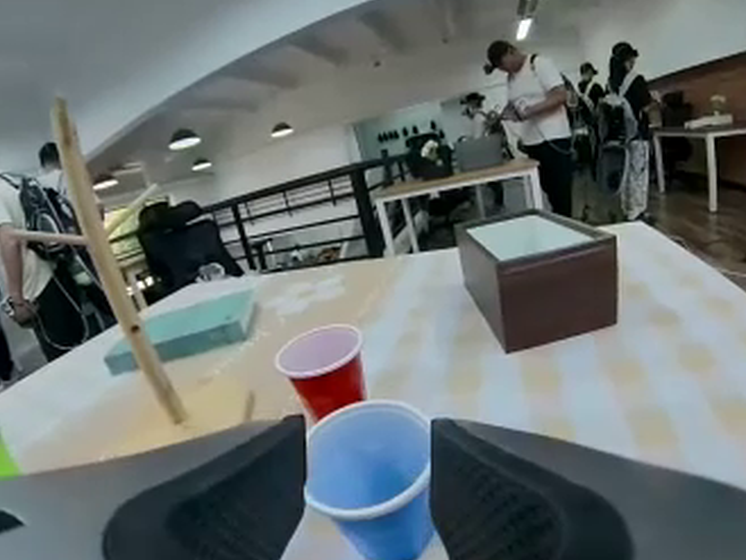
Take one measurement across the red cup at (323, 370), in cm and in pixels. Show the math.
Actual size ≈ 5.8 cm
Edges: (292, 385), (358, 355)
Size in pixels = √((358 - 292)² + (385 - 355)²) = 72 px
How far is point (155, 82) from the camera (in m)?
3.14
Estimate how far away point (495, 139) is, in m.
2.46
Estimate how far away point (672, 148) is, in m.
3.55
